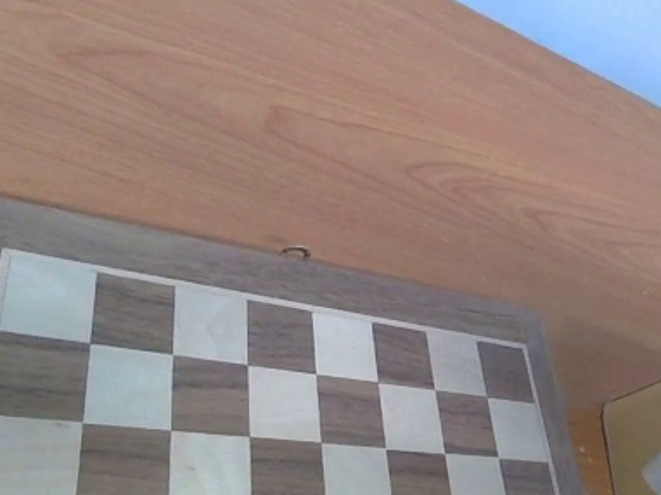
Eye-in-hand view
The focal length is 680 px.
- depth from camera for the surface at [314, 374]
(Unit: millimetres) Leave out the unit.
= 280
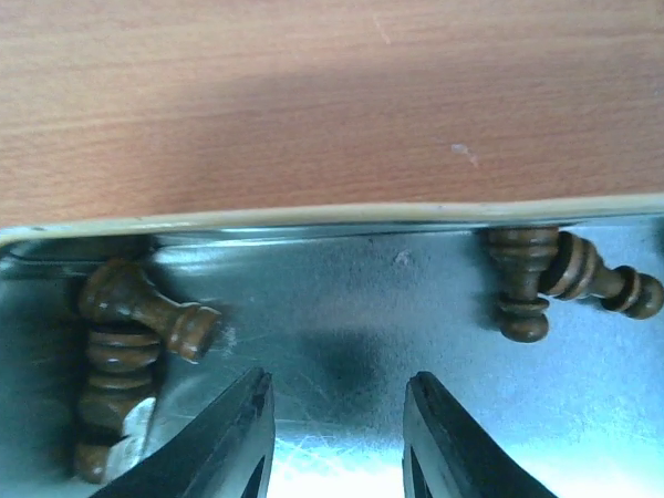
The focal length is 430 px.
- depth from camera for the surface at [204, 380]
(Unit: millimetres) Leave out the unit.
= 117
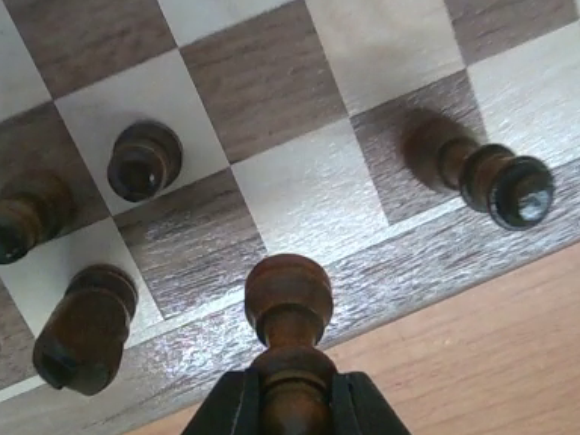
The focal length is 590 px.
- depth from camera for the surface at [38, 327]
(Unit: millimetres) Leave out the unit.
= 146
